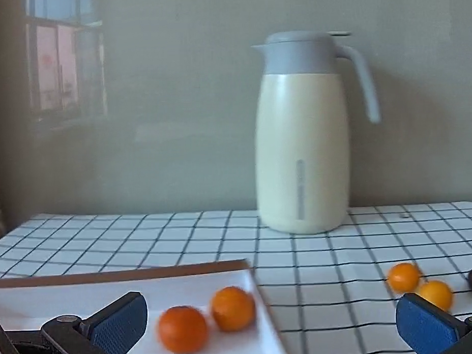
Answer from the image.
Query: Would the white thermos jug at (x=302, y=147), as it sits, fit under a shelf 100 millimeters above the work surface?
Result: nope
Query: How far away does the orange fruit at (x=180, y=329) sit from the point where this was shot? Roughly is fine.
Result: about 280 millimeters
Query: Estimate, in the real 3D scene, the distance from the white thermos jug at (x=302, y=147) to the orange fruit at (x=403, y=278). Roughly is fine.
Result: about 211 millimeters
